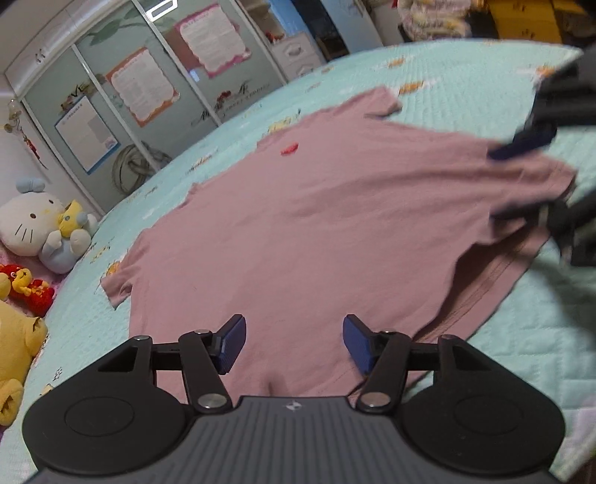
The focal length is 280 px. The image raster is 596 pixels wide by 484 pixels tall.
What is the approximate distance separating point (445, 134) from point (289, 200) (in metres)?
0.212

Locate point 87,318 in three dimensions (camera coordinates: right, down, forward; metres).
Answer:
(-0.437, 0.139, 0.461)

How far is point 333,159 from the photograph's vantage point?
0.363 metres

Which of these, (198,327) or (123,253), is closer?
(198,327)

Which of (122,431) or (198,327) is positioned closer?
(122,431)

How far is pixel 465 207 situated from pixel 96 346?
534 mm

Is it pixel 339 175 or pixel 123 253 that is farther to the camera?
pixel 123 253

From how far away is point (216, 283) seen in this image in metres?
0.297

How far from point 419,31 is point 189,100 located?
186.7 centimetres

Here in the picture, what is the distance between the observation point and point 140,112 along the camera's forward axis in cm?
190.4

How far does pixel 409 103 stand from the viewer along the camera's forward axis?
16.75 inches

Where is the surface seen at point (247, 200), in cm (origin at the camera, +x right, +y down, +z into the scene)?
(-7.1, -8.1, 41.9)

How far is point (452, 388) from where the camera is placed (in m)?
0.057

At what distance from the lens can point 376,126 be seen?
361 mm

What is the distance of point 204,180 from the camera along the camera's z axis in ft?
2.218

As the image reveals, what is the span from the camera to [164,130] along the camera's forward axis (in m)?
2.067

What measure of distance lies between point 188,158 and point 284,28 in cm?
218.3

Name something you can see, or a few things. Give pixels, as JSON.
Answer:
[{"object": "glass wardrobe doors", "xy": [48, 89]}]
